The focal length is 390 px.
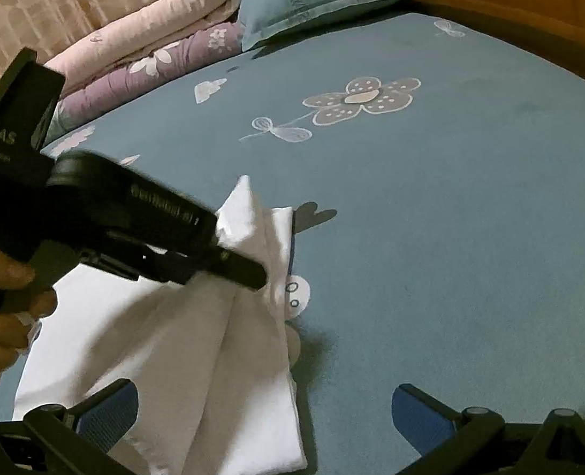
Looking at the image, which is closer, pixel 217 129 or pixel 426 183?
pixel 426 183

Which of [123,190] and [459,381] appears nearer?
[123,190]

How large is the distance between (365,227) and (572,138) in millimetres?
234

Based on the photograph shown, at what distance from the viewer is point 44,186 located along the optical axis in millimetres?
142

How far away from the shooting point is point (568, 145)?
0.29 m

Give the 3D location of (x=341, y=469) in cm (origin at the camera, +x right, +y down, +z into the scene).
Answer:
(2.7, 11.5, 17.2)

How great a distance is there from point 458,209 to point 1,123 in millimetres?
288

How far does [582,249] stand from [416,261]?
4.73 inches

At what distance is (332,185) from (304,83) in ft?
1.03

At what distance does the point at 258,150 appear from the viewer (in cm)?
45.5

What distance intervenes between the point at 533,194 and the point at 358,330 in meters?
0.17

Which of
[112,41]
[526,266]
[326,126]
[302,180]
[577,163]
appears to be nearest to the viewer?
[526,266]

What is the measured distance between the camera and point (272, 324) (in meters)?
0.24

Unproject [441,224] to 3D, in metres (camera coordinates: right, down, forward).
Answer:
(0.107, -0.011, 0.272)

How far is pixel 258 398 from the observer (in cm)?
20.7

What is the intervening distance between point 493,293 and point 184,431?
0.20m

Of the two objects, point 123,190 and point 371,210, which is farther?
point 371,210

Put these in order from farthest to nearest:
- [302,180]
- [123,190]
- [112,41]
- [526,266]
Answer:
[112,41] > [302,180] > [526,266] > [123,190]

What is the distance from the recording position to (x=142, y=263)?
0.674 ft

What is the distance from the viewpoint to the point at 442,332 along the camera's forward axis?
8.33 inches

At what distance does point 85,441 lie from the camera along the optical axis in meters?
0.07

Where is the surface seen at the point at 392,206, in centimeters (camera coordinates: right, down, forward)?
(7.9, -2.6, 30.6)

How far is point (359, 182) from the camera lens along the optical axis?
344 millimetres
